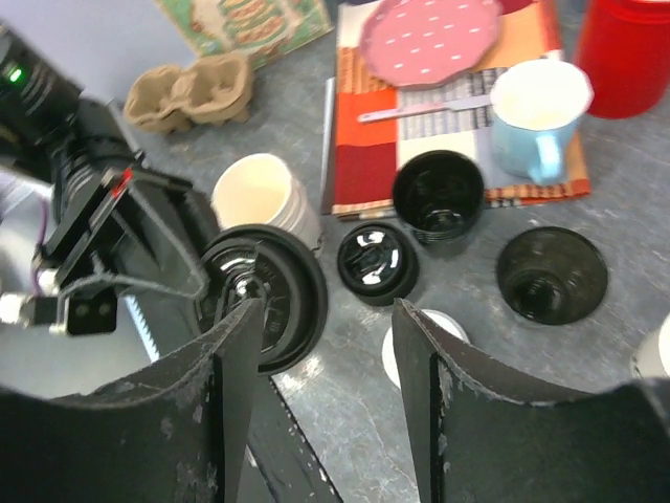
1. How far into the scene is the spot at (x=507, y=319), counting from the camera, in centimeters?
43.4 cm
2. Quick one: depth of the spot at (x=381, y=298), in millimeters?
449 mm
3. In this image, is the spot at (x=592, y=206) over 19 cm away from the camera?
yes
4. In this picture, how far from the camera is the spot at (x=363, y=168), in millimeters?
547 mm
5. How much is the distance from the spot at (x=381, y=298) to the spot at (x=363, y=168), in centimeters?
19.0 cm
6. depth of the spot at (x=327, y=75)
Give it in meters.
0.631 m
